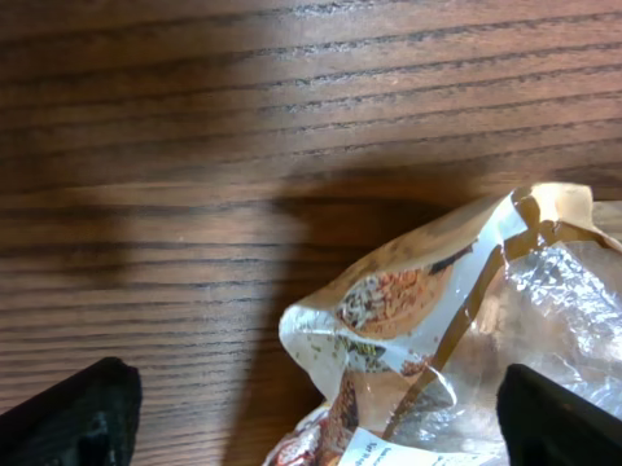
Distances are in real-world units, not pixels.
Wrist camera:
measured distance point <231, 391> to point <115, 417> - 48 mm
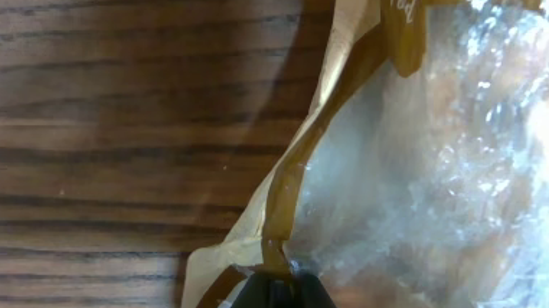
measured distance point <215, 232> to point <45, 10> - 54 mm
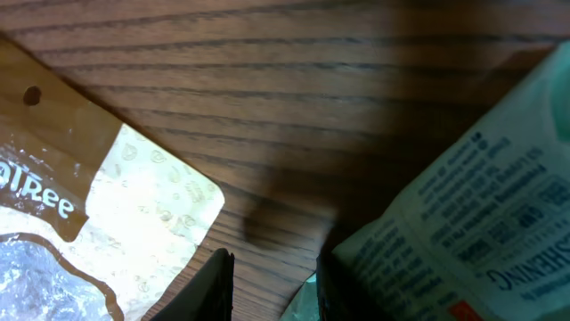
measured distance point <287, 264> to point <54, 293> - 119 mm
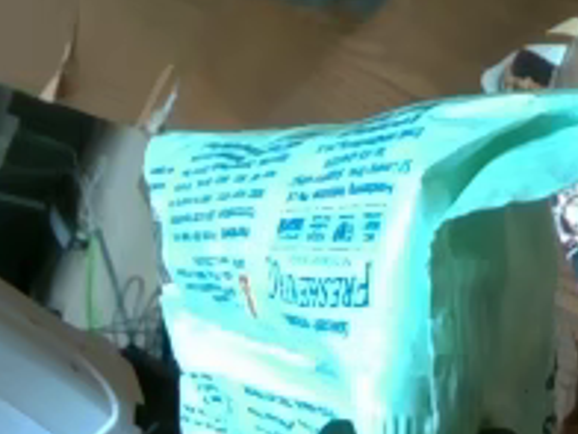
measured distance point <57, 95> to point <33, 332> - 583 mm
